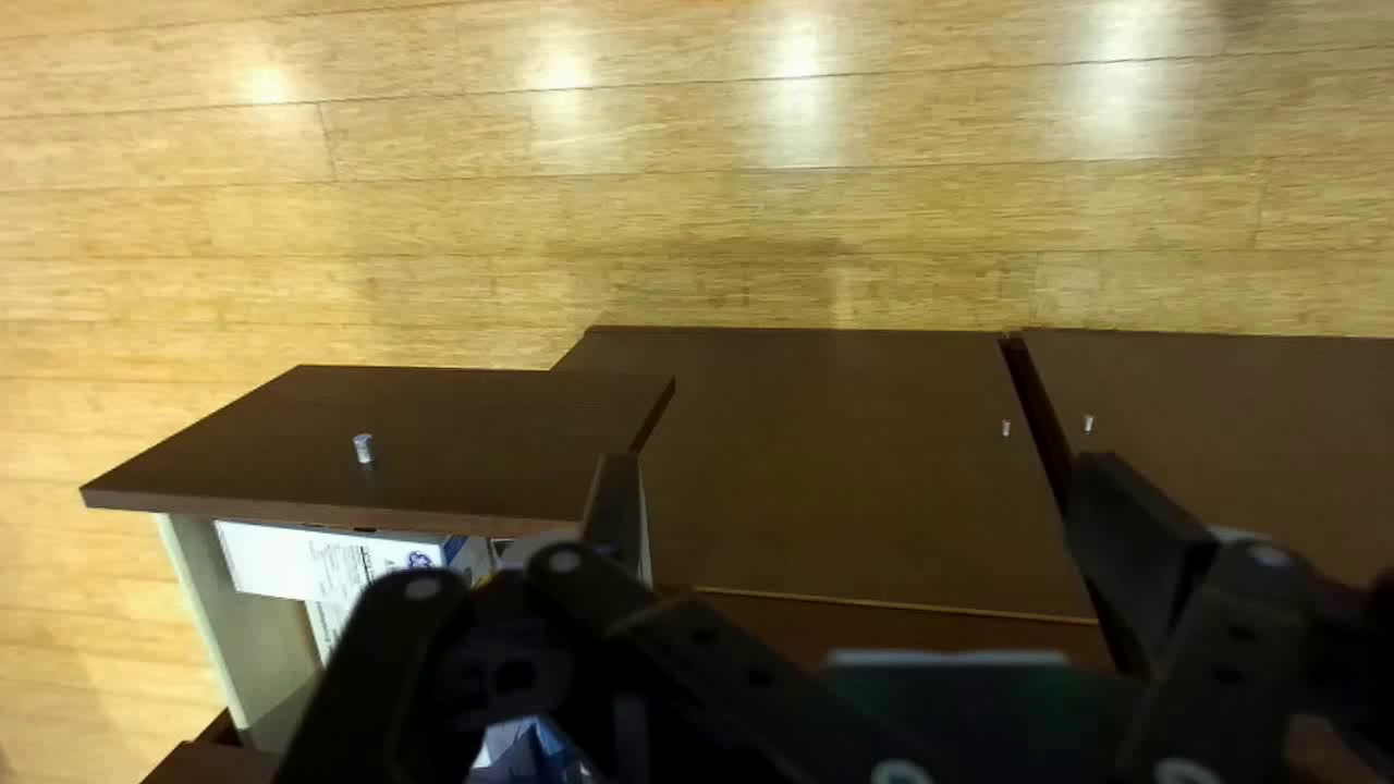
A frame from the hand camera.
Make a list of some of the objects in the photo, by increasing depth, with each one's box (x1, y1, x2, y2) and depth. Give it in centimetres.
1. dark brown wooden cabinet: [82, 366, 672, 537]; 53.7 cm
2. white cardboard box: [215, 519, 470, 607]; 57.0 cm
3. dark brown wooden cabinet: [1019, 330, 1394, 585]; 90.3 cm
4. dark brown wooden cabinet: [557, 328, 1092, 620]; 91.9 cm

